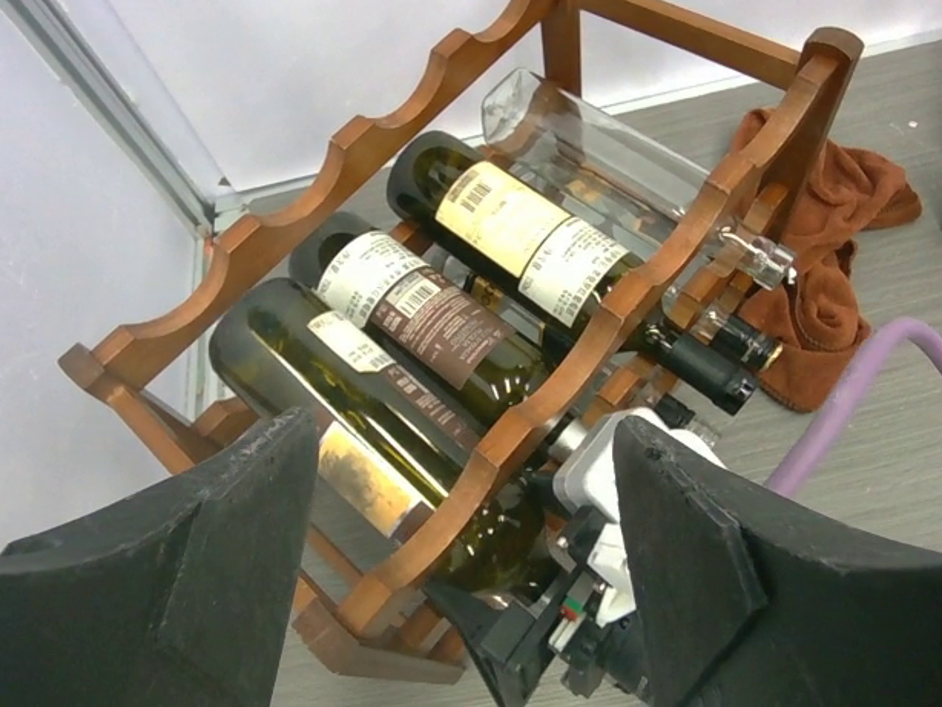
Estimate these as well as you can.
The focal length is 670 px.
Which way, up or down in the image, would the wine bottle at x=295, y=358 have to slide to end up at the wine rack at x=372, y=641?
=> down
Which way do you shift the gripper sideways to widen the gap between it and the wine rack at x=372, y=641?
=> right
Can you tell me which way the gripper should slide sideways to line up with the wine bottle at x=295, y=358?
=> left
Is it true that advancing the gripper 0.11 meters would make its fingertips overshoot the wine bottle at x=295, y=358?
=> no
